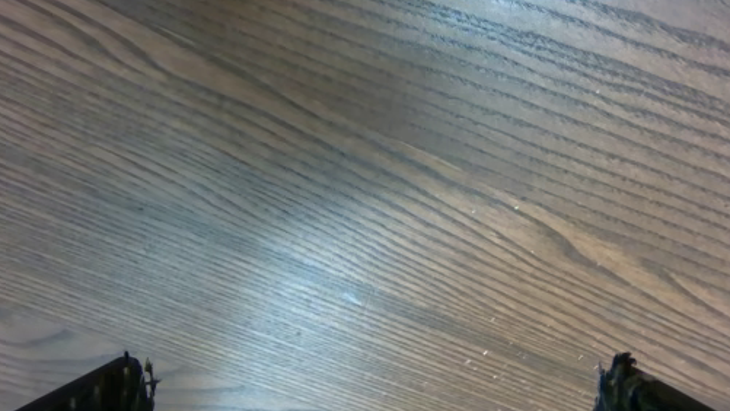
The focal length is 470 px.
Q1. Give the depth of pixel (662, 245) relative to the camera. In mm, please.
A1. 221mm.

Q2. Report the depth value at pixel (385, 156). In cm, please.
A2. 20.2cm.

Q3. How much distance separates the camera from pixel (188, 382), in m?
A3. 0.261m.

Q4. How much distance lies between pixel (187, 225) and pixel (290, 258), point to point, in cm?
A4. 4.9cm.

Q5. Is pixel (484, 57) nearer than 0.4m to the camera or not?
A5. Yes.

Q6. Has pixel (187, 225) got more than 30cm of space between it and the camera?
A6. No.

